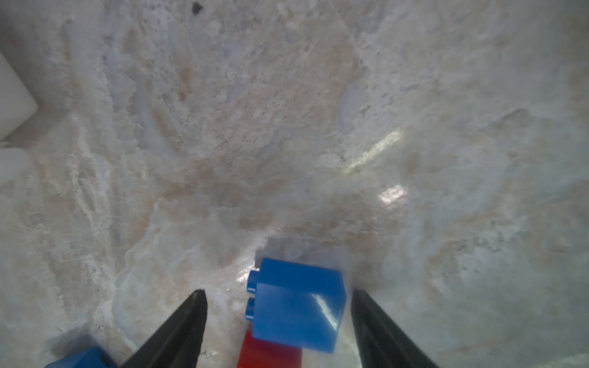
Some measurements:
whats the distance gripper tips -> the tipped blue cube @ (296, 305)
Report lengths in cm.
1.1

